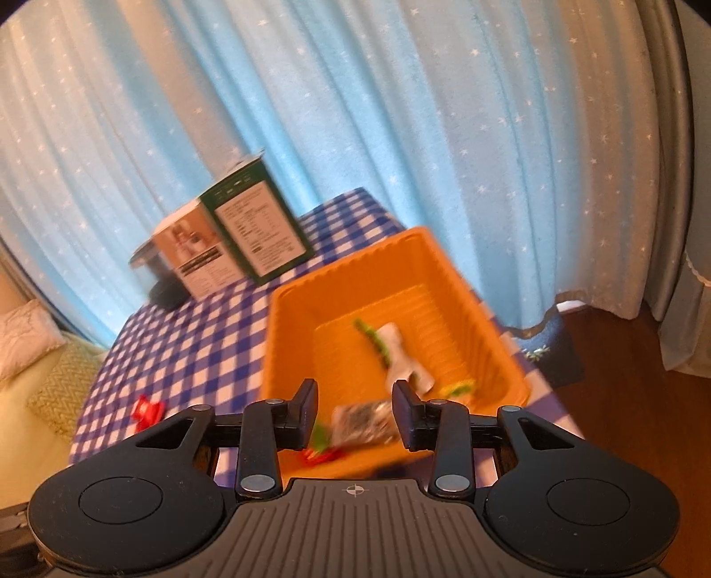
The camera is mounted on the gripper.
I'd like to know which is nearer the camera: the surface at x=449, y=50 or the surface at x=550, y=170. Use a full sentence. Comparing how far the surface at x=449, y=50 and the surface at x=550, y=170 are from the camera, the nearer is the surface at x=449, y=50.
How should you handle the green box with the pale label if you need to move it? Grip it gently by its sides so the box isn't crushed, and keep it upright.
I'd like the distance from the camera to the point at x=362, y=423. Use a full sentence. The point at x=362, y=423 appears at a camera distance of 28.1 centimeters.
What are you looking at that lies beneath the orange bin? A checkered tablecloth
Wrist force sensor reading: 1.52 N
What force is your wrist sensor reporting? My wrist force sensor is reporting 1.52 N.
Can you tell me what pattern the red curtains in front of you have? The curtains are light blue and beige, with small stars.
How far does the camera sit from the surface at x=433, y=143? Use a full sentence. The distance from the camera to the surface at x=433, y=143 is 73.4 centimeters.
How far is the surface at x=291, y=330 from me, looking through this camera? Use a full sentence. The scene depth at the surface at x=291, y=330 is 39.6 centimeters.
